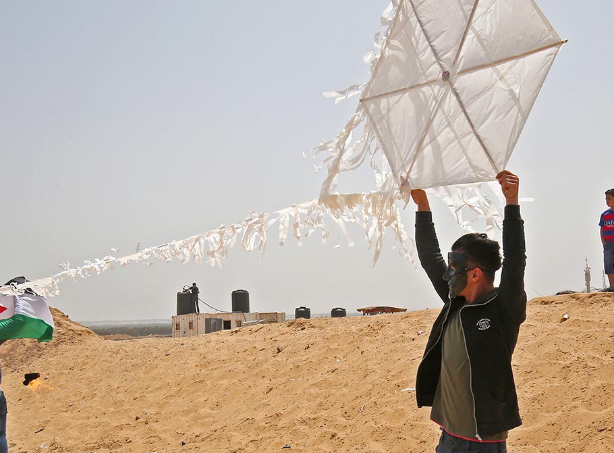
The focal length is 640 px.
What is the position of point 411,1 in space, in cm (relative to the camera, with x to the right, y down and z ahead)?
(59, -127, 363)

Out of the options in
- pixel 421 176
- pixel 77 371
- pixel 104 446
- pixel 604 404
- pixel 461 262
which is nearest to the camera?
pixel 461 262

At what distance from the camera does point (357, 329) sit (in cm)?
985

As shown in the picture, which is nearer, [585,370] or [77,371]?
[585,370]

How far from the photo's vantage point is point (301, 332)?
431 inches

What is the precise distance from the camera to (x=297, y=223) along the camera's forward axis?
3.84m

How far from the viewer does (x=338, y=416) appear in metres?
7.41

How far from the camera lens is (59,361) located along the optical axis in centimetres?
1324

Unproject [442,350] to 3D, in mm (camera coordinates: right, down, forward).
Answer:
(636, 582, 3040)

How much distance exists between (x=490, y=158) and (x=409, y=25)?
0.93 metres

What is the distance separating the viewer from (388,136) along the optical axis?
12.2ft

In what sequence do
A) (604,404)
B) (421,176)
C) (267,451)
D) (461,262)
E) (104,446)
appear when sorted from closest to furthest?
(461,262), (421,176), (604,404), (267,451), (104,446)

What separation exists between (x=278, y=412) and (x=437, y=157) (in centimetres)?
540

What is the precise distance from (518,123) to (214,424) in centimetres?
637

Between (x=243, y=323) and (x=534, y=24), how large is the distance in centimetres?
1344

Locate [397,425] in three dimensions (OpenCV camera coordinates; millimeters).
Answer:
(940, 2066, 6678)

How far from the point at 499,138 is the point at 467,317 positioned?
1.00m

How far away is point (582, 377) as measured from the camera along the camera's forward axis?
639 cm

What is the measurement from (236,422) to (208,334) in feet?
18.4

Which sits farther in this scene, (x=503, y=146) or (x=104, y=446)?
(x=104, y=446)

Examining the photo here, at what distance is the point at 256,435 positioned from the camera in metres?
7.61

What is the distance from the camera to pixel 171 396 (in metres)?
9.75

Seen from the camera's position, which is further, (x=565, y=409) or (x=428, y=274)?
(x=565, y=409)
